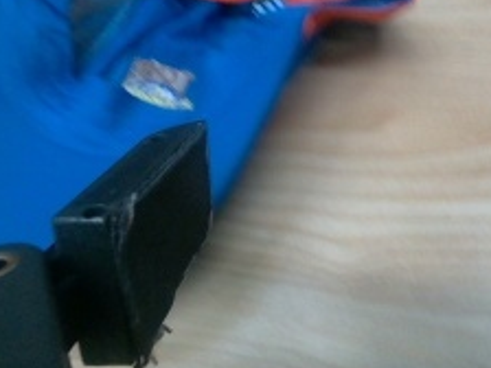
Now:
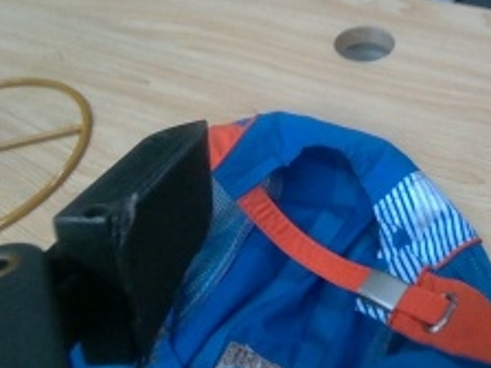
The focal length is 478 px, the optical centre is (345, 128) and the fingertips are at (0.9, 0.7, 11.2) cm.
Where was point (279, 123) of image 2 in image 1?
out of view
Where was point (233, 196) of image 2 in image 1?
out of view
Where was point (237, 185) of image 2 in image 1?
out of view
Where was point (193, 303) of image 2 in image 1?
[94, 48]
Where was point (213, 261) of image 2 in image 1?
[109, 18]
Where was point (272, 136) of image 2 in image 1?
out of view
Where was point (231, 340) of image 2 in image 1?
[136, 58]
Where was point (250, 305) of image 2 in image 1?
[151, 34]
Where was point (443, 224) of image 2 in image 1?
out of view
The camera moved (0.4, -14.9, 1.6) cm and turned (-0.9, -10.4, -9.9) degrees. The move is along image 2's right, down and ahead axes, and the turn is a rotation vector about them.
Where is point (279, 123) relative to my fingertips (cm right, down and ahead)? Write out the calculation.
In image 1: out of view, so can't triangulate
Depth by eye ≈ 26.1 cm
Right of the camera = (x − centre x) × depth / focal length = (279 − 345) × 26.1 / 478 = -3.6 cm
Down from the camera = (y − centre y) × depth / focal length = (123 − 128) × 26.1 / 478 = -0.3 cm
Offset = (right, down, depth) − fingertips = (-3.6, -0.3, 26.1) − (0.9, 0.7, 11.2) = (-4.5, -1.0, 14.9) cm
Between the fingers? no
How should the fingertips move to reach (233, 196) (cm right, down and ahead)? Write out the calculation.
In image 1: out of view, so can't triangulate
Depth by eye ≈ 23.7 cm
Right of the camera = (x − centre x) × depth / focal length = (233 − 345) × 23.7 / 478 = -5.6 cm
Down from the camera = (y − centre y) × depth / focal length = (196 − 128) × 23.7 / 478 = 3.4 cm
Offset = (right, down, depth) − fingertips = (-5.6, 3.4, 23.7) − (0.9, 0.7, 11.2) = (-6.5, 2.7, 12.5) cm
Between the fingers? no
